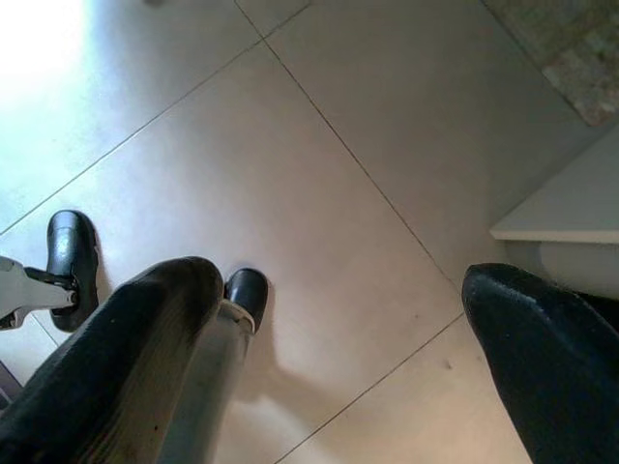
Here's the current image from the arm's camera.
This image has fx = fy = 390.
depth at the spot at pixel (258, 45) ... 62.1 centimeters
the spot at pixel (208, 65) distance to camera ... 62.0 centimeters
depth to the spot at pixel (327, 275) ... 62.9 centimeters
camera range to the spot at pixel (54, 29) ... 61.0 centimeters
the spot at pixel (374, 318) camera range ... 63.1 centimeters
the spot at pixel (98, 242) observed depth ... 61.8 centimeters
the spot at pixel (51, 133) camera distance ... 61.7 centimeters
